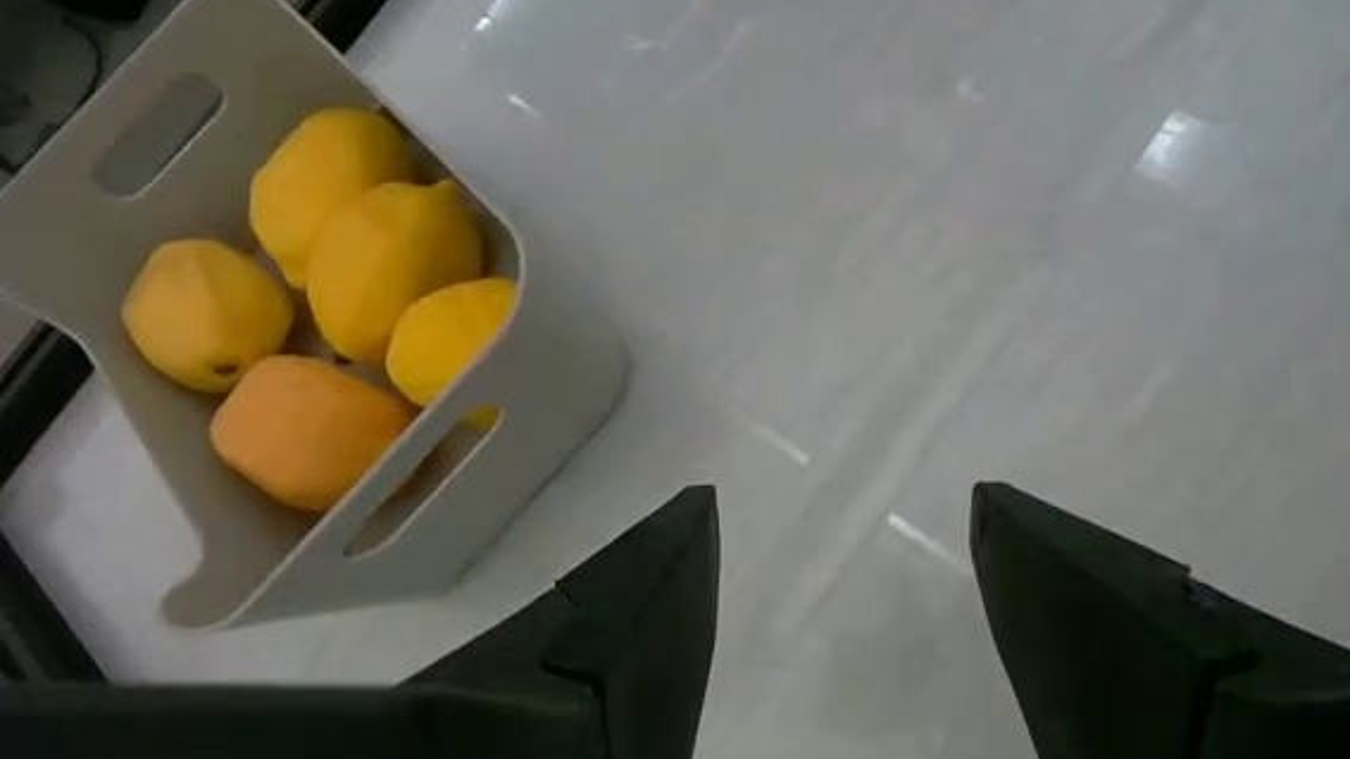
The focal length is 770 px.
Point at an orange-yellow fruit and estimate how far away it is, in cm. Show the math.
Pixel: (310, 422)
Edge pixels: (263, 487), (344, 373)
Span in the image = sqrt((344 - 263)**2 + (487 - 373)**2) = 140 px
True span ~ 4.4 cm
Distance = focal length * true span / span in the image = 770 * 4.4 / 140 = 24.2 cm
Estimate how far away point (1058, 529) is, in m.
0.087
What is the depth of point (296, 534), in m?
0.254
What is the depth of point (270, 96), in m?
0.290
